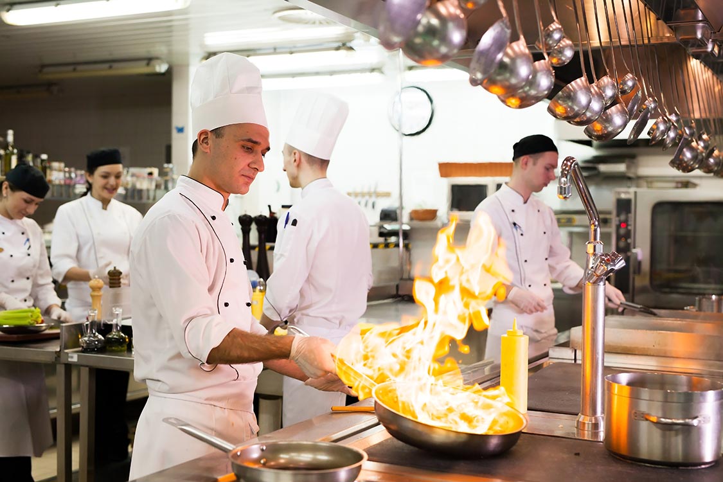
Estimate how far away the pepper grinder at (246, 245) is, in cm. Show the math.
Edges: (247, 214), (247, 269)
Actual size ~ 29.6 cm
Apparent size = 269 - 214 = 55 px
Focal length ~ 800 px
Depth = focal length * actual size / apparent size = 800 * 29.6 / 55 = 430.5 cm
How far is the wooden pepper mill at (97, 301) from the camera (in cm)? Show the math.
Edges: (97, 278), (97, 320)
Actual size ~ 18.1 cm
Apparent size = 320 - 278 = 42 px
Depth = focal length * actual size / apparent size = 800 * 18.1 / 42 = 344.8 cm
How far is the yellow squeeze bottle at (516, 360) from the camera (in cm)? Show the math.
Edges: (515, 318), (514, 406)
Actual size ~ 19.4 cm
Apparent size = sqrt((515 - 514)**2 + (406 - 318)**2) = 88 px
Depth = focal length * actual size / apparent size = 800 * 19.4 / 88 = 176.4 cm
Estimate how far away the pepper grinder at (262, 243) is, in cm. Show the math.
Edges: (261, 214), (262, 278)
Actual size ~ 33.0 cm
Apparent size = sqrt((262 - 261)**2 + (278 - 214)**2) = 64 px
Depth = focal length * actual size / apparent size = 800 * 33.0 / 64 = 412.5 cm
